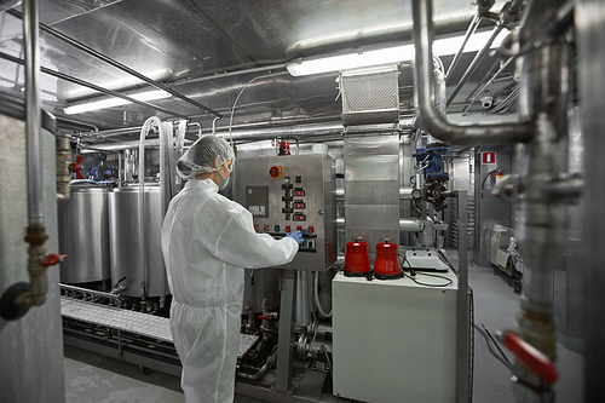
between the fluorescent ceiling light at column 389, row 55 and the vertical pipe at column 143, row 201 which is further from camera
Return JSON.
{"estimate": "vertical pipe"}
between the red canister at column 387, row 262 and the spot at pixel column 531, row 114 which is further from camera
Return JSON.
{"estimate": "red canister at column 387, row 262"}
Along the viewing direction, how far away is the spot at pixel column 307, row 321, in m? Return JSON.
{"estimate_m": 2.271}
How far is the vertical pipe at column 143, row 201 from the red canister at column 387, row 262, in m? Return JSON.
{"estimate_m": 1.914}
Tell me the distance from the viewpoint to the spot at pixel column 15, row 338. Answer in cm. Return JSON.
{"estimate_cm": 103.8}
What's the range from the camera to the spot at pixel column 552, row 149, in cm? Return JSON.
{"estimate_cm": 92.2}
